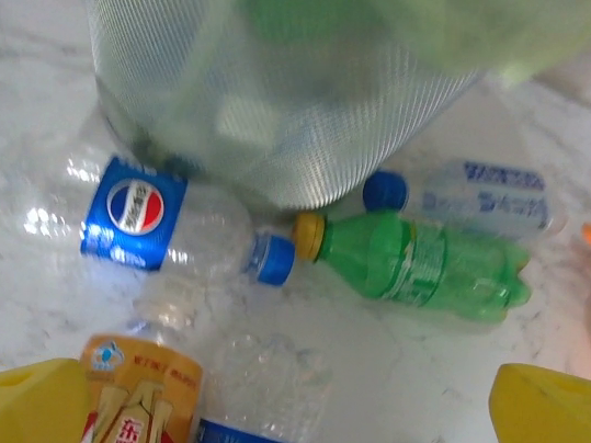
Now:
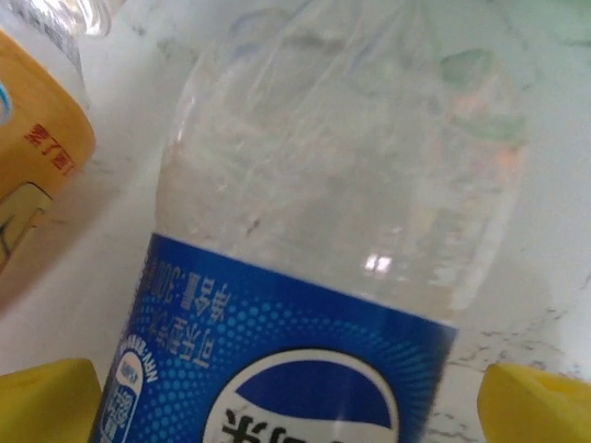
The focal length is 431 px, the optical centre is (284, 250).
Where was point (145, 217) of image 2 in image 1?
hidden
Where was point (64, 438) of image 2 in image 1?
on the gripper
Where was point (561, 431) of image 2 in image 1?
on the gripper
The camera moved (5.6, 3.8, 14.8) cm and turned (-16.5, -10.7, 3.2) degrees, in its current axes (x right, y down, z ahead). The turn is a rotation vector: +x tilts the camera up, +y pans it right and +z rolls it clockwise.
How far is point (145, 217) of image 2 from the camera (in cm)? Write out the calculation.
Same point in image 1: hidden, so can't triangulate
Depth ≈ 11.1 cm
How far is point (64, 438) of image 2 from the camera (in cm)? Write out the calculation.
Same point in image 1: it moves with the camera, so can't triangulate
Depth ≈ 8.3 cm
